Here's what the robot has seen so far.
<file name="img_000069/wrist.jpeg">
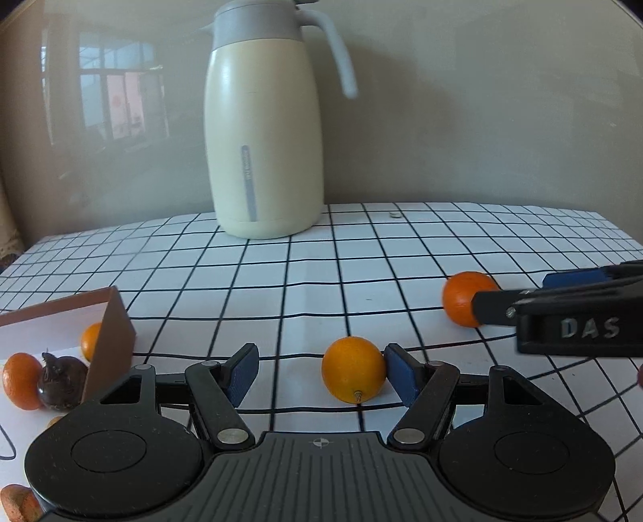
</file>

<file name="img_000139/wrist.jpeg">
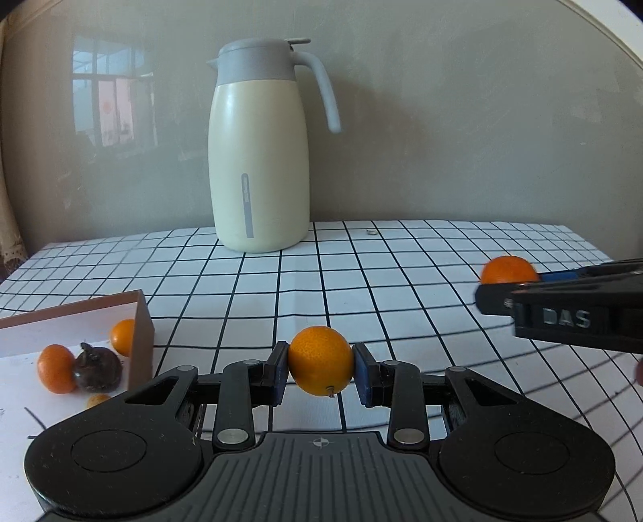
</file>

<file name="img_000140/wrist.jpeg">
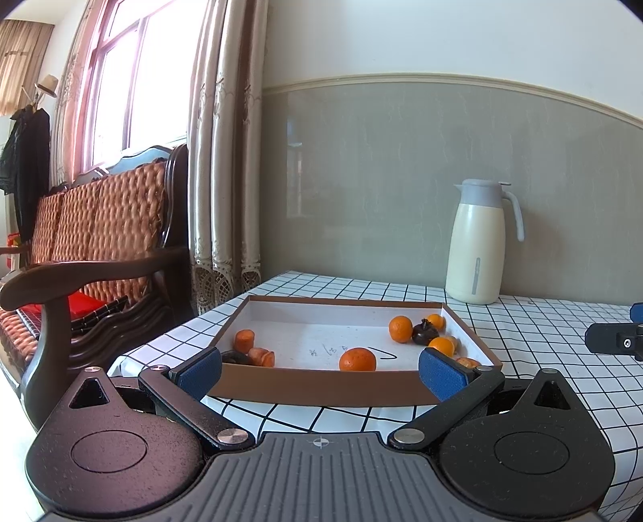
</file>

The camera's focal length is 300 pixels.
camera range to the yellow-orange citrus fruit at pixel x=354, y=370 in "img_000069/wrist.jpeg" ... 13cm
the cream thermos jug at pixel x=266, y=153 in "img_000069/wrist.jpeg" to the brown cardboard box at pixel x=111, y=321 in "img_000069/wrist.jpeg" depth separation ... 12cm
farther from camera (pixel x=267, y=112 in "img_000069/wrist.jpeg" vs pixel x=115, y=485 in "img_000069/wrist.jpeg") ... Pixel x=267, y=112 in "img_000069/wrist.jpeg"
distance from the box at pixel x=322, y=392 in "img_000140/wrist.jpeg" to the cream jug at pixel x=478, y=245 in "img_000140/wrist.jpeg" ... 48cm
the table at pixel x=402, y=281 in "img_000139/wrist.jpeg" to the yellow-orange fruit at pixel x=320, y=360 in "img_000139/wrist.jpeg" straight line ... 22cm
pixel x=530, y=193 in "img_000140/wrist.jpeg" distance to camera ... 62cm
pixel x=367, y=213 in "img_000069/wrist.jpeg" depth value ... 39cm
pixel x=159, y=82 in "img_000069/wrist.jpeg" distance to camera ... 33cm
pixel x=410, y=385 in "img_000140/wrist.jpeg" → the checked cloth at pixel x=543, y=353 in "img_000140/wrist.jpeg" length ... 28cm
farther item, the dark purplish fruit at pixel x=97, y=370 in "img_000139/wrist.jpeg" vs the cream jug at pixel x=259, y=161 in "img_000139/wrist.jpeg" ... The cream jug
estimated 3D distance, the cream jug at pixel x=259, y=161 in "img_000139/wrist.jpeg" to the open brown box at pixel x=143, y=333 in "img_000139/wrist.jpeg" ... 23cm
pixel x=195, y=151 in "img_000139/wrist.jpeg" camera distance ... 43cm
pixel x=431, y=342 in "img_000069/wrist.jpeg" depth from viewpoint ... 19cm
